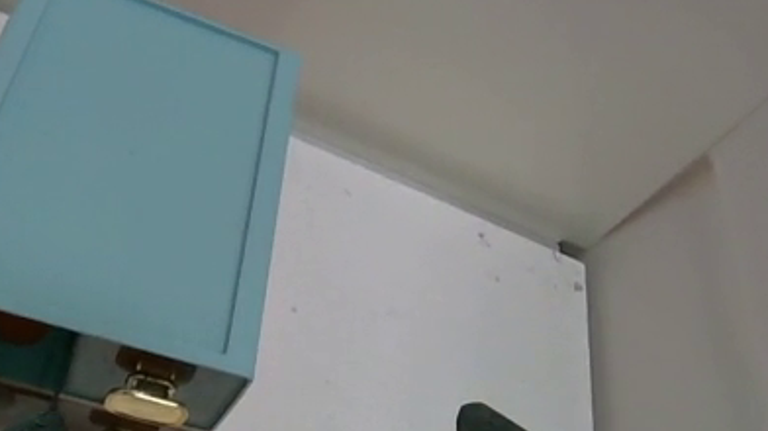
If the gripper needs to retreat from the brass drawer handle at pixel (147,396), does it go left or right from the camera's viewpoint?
right
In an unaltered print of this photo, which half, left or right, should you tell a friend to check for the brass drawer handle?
left
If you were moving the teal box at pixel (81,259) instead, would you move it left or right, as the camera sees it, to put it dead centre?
right
